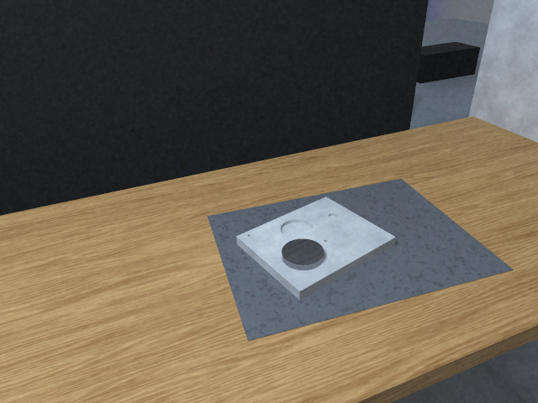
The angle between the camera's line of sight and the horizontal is 31 degrees.
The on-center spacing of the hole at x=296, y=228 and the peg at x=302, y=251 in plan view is 6 centimeters.
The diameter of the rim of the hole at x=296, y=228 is 5 centimeters.
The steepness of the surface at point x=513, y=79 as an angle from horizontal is 90 degrees.
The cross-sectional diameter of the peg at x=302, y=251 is 5 centimeters.
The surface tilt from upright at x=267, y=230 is 90 degrees.
